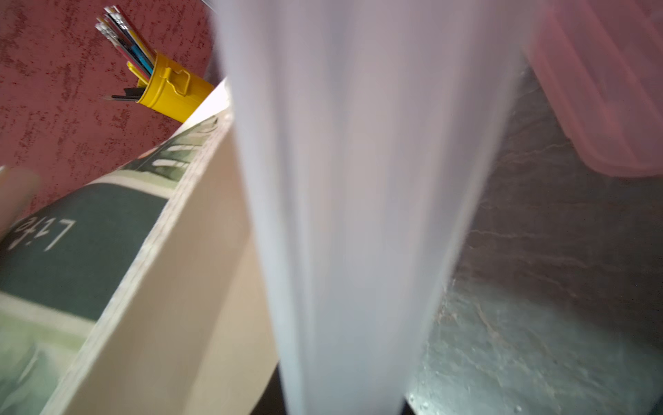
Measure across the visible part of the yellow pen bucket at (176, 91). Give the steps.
Actual size ≈ 8.3 cm
Edges: (165, 114), (185, 69)
Size in the image = √((185 - 165)² + (114 - 69)²) = 49 px
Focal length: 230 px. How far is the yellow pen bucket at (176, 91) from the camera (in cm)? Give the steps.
Distance = focal length × actual size / size in the image = 230 × 8.3 / 49 = 39.0 cm
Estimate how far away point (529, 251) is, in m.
0.144
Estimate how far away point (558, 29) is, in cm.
14.7
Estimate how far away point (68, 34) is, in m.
0.431
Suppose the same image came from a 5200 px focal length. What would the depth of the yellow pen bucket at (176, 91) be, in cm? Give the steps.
Distance = focal length × actual size / size in the image = 5200 × 8.3 / 49 = 880.8 cm
